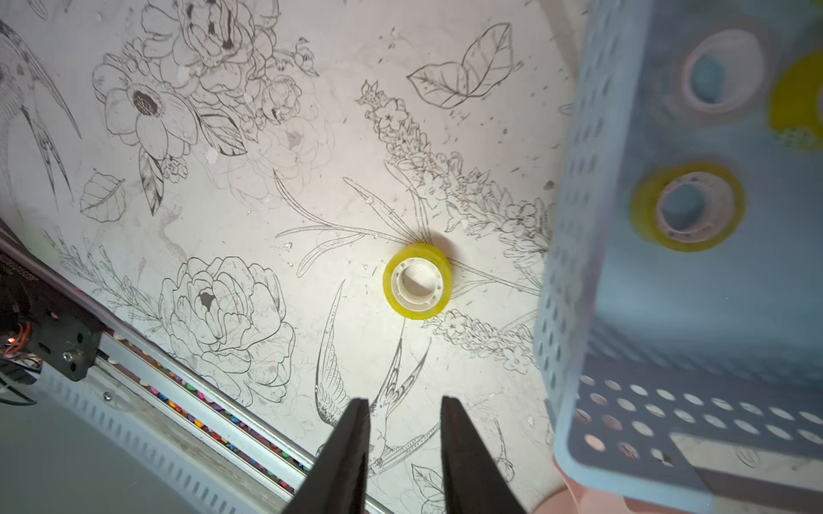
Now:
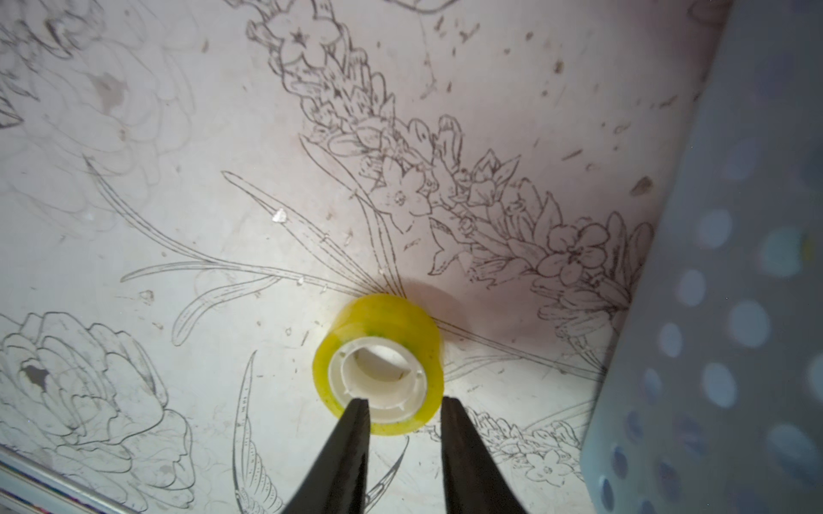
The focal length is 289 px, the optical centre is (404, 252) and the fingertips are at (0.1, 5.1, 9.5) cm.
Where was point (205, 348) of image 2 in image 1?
[315, 278]
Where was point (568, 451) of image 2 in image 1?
[527, 346]
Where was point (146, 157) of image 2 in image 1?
[305, 170]
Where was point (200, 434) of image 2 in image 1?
[300, 340]
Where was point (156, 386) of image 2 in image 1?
[280, 305]
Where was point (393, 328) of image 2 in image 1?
[427, 255]
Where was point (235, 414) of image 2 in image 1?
[325, 324]
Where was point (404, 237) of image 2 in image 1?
[433, 211]
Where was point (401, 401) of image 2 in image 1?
[428, 300]
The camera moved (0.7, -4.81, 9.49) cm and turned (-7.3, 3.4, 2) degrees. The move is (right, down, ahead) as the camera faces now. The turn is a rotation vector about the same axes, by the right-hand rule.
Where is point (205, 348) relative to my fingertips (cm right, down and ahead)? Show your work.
Same point in image 1: (315, 278)
Lens distortion: small
Without the rotation = (315, 278) rotated by (7.3, -3.4, -2) degrees = (297, 245)
Disparity in y = 245 - 348 = -103 px
Pixels from centre = 245 - 252 = -7 px
Depth = (focal length × move down - pixels from centre × move ahead) / disparity = (289 × (-4.81) - (-7) × 9.49) / (-103) = (-1390.09 - (-66.43)) / (-103) = -1323.66 / (-103) = 12.9 cm
Right of the camera ≈ -8.9 cm
Down from the camera ≈ 4.0 cm
From the fingertips = (right, down, depth) - fingertips = (-8.9, 4.0, 12.9) - (0.1, 5.1, 9.5) = (-9.0, -1.1, 3.4) cm
Is that point where the fingertips would close? no
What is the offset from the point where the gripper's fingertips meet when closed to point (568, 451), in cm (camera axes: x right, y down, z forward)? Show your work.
Same point in image 1: (527, 346)
Lens distortion: small
Without the rotation = (527, 346) rotated by (7.3, -3.4, -2) degrees = (506, 301)
Disparity in y = 301 - 451 = -150 px
Pixels from centre = 301 - 252 = 49 px
Depth = (focal length × move down - pixels from centre × move ahead) / disparity = (289 × (-4.81) - 49 × 9.49) / (-150) = (-1390.09 - 465.01) / (-150) = -1855.1 / (-150) = 12.4 cm
Right of the camera ≈ 7.1 cm
Down from the camera ≈ 8.0 cm
From the fingertips = (right, down, depth) - fingertips = (7.1, 8.0, 12.4) - (0.1, 5.1, 9.5) = (7.0, 2.9, 2.9) cm
Is that point where the fingertips would close? no
